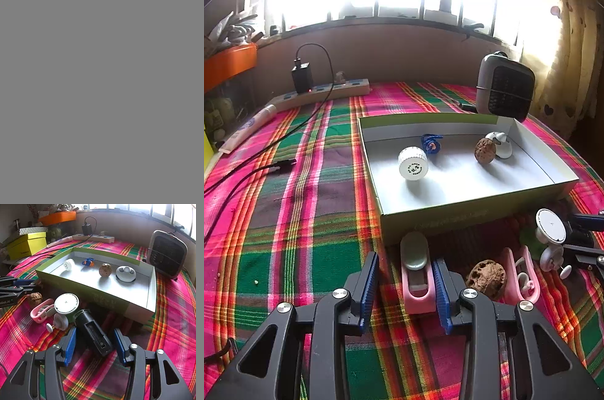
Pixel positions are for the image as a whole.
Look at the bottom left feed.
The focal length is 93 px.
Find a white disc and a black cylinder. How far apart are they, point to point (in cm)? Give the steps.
White disc: at (66, 303), depth ≈ 11.8 cm
Black cylinder: at (93, 332), depth ≈ 10.5 cm
Gap across the image ≈ 4.9 cm
Depth gap = 11.8 - 10.5 = 1.3 cm
Straight-line distance = √(gap across the image² + depth gap²) = √(4.9² + 1.3²) = 5.1 cm
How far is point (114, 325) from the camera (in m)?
0.131
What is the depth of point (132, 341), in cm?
11.5
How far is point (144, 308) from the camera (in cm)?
10.6
